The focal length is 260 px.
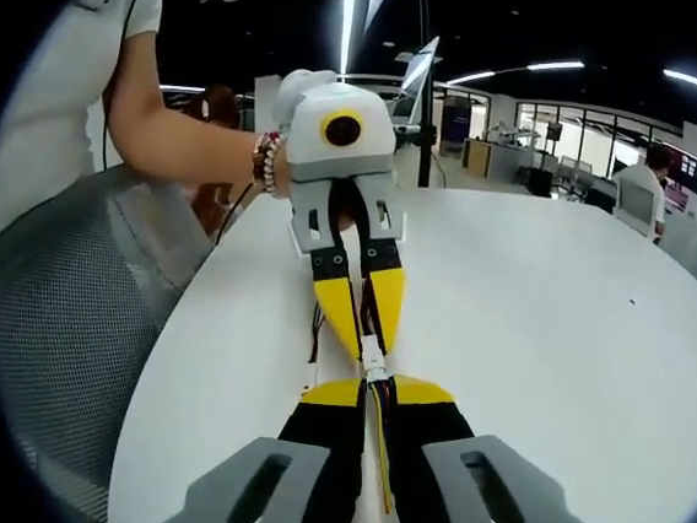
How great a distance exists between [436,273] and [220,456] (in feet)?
0.911

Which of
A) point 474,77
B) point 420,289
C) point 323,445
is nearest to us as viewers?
point 323,445

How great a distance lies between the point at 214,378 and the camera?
6.63 inches

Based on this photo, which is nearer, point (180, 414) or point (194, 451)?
point (194, 451)

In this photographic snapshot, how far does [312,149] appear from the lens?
16.5cm

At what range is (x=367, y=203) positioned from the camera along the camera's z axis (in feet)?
0.597

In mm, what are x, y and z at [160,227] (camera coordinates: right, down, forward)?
(-246, -44, 270)

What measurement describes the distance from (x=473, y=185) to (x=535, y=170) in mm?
1425

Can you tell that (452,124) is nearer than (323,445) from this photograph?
No

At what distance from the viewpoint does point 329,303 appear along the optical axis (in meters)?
0.151

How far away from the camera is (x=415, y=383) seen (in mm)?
100

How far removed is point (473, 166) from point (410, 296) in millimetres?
5548

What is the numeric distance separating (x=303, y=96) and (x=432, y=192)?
51.0cm

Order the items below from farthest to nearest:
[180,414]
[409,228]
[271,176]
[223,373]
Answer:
[409,228] → [271,176] → [223,373] → [180,414]

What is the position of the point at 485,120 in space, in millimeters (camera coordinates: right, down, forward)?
(3386, -3623, 5219)

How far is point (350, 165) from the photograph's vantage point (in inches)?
7.13

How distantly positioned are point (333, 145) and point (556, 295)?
29.8 centimetres

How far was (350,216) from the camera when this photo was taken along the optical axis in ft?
0.700

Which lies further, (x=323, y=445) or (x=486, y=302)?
(x=486, y=302)

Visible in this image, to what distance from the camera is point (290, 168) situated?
7.16 inches

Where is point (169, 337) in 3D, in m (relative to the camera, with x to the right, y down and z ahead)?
(-0.176, 0.071, 0.201)

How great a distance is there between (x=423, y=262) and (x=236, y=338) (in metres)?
0.229

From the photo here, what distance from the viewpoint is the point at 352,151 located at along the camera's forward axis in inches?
6.67
